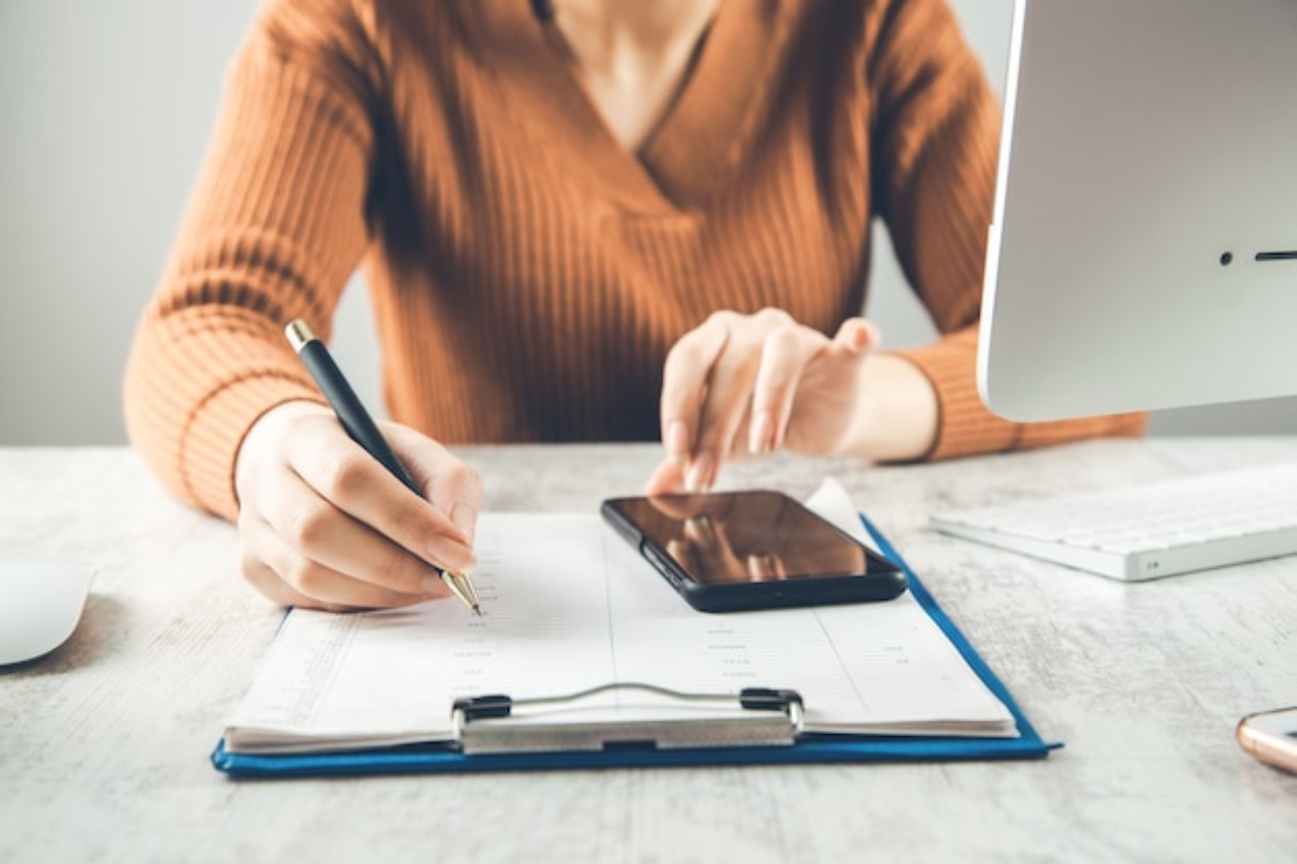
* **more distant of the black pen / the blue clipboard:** The black pen.
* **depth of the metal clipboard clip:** 20.8 inches.
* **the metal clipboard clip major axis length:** 3.8 inches.
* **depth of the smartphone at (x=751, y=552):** 26.1 inches.
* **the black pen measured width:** 0.3 inches.
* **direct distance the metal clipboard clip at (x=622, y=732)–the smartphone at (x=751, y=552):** 5.7 inches.
